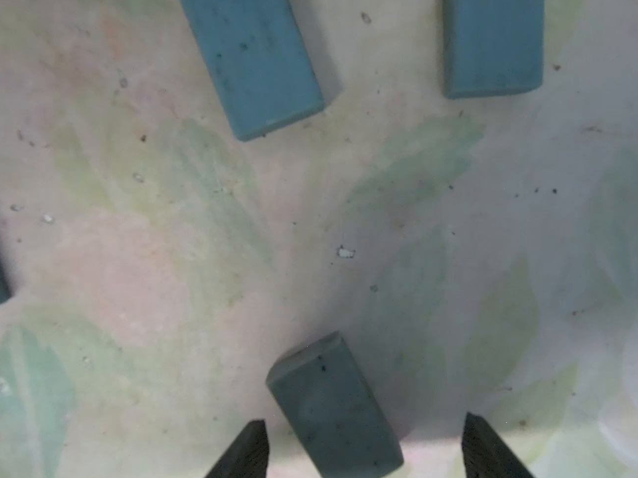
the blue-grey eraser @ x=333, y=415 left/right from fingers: left 0.7 cm
